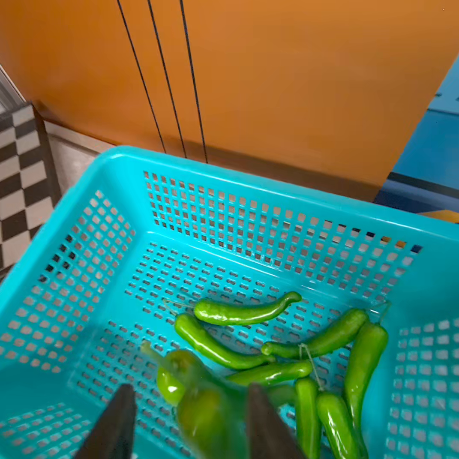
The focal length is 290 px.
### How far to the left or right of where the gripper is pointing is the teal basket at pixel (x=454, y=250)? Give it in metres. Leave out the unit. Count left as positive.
-0.188

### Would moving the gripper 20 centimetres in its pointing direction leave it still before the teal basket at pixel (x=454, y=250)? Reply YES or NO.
NO.

